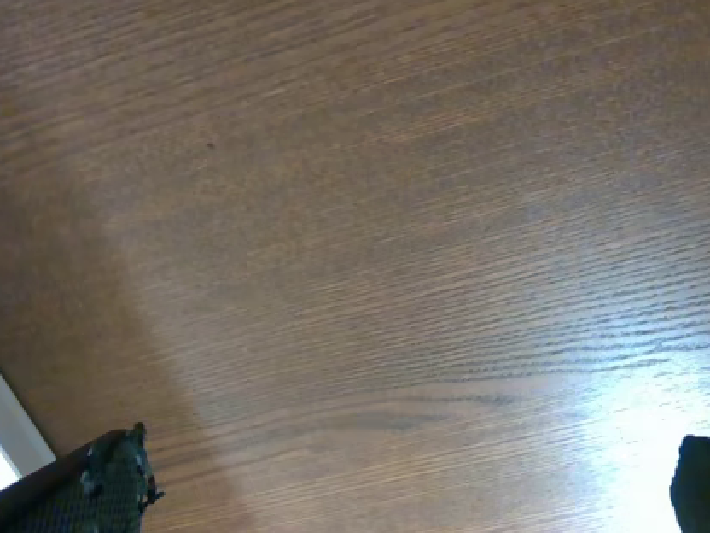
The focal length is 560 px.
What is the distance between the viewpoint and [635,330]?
24.8cm

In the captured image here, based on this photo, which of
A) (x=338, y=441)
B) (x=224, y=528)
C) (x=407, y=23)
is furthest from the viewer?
(x=224, y=528)

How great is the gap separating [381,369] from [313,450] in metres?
0.059

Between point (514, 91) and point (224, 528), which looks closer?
point (514, 91)

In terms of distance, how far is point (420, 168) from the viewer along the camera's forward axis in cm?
23.7

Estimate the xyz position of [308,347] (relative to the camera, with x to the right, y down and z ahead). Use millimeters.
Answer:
(-22, 39, 270)

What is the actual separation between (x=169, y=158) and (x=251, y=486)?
172 mm

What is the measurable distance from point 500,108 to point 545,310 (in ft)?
0.308

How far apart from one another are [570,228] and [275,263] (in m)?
0.134

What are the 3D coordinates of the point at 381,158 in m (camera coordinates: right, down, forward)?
(0.012, -0.047, 0.237)

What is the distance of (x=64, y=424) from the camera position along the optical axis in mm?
299

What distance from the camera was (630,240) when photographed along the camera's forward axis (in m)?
0.236

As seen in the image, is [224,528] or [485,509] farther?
[224,528]

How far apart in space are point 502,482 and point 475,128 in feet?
0.590

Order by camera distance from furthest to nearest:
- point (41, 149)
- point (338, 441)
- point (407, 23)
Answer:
1. point (338, 441)
2. point (41, 149)
3. point (407, 23)

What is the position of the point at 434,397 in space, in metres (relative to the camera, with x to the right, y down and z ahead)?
(0.040, 0.064, 0.271)

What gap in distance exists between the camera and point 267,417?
284 mm

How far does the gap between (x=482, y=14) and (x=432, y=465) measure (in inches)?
8.43

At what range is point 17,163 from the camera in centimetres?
25.7

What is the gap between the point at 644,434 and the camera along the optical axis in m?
0.264

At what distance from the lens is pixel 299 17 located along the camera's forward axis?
0.224 m

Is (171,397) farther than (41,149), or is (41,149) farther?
(171,397)

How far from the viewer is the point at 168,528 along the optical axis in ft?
1.028
